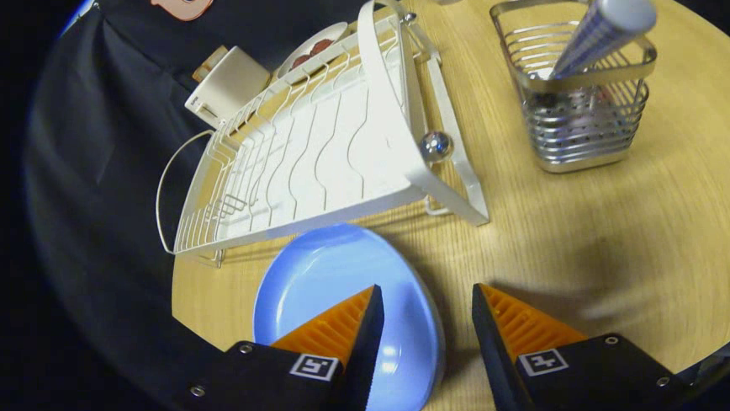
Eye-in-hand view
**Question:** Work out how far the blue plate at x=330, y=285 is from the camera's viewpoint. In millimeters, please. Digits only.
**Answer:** 223

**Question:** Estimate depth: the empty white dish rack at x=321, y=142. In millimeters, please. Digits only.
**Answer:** 322

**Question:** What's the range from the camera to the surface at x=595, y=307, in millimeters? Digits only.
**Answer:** 108

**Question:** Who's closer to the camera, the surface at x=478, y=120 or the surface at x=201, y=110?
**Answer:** surface at x=478, y=120

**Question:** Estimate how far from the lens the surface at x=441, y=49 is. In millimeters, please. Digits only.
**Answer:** 276

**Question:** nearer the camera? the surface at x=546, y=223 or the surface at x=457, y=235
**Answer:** surface at x=546, y=223

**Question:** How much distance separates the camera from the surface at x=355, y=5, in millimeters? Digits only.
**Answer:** 509

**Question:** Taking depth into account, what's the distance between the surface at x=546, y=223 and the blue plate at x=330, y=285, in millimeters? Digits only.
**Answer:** 175

